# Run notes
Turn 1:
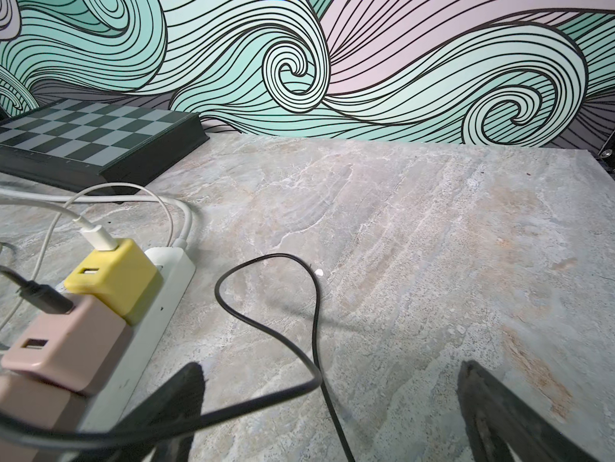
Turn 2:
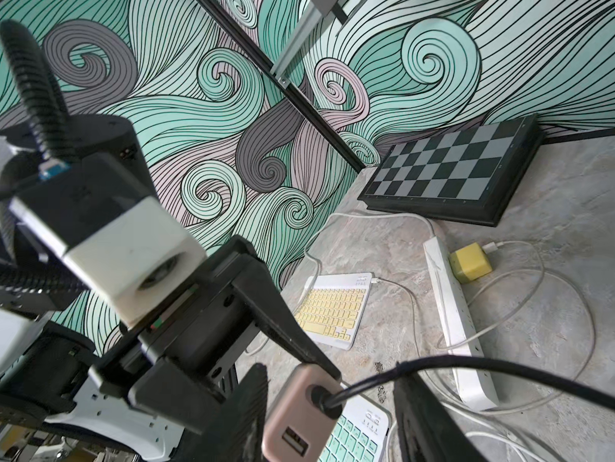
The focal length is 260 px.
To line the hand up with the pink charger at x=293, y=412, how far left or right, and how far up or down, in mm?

16 to the left and 39 down

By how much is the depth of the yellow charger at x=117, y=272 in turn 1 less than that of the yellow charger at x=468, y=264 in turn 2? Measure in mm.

189

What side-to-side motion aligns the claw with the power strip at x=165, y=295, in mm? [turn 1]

134 to the left

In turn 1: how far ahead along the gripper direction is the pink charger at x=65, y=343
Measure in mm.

36

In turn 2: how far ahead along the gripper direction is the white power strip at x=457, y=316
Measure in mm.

175

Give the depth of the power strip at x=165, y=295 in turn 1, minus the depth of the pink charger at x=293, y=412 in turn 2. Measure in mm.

92

